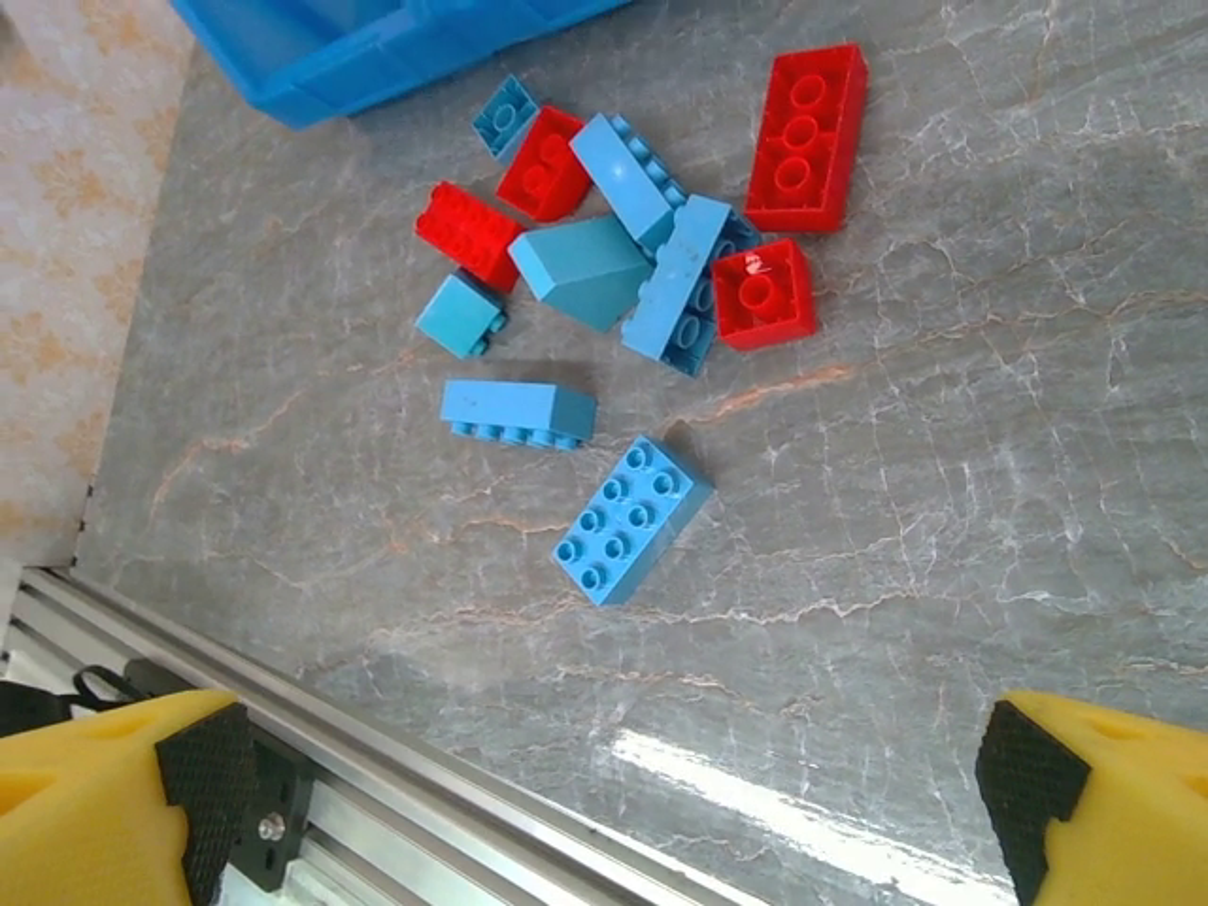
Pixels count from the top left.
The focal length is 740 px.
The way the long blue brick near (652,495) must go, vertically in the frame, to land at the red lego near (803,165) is up.
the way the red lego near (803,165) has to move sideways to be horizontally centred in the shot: left.
